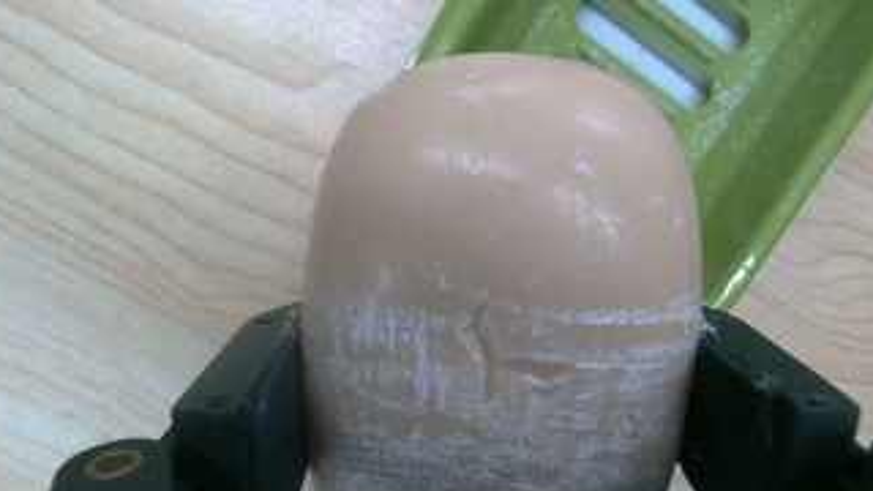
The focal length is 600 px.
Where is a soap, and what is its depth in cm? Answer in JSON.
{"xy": [500, 328], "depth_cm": 6.9}
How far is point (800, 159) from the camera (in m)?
0.138
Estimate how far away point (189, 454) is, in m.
0.066
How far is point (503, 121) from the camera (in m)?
0.067
